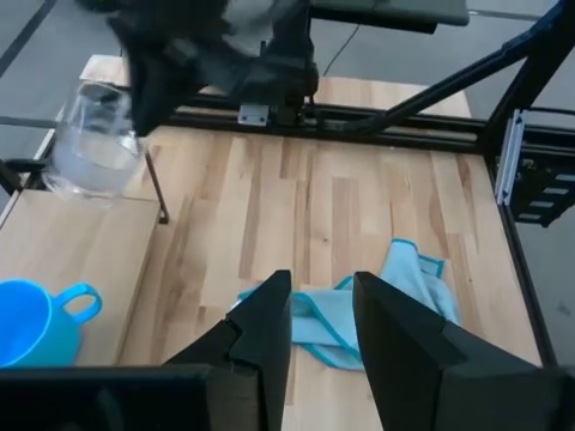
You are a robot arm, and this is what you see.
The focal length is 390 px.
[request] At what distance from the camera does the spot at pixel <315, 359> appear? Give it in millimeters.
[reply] 506
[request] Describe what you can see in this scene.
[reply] A wooden tabletop with a crumpled light blue cloth on it is seen from above, with dark gripper fingers in the foreground. On the left are a bright blue cup and a clear glass held by a blurry dark gripper. Black metal bars run along the back and right side of the table.
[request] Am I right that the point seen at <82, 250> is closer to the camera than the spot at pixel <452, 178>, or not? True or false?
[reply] true
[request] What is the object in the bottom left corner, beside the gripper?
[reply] A bright blue cup with a handle
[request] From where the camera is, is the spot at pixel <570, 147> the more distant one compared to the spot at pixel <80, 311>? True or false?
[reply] true
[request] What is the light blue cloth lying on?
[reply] The wooden tabletop
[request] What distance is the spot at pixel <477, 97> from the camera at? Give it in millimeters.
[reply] 853
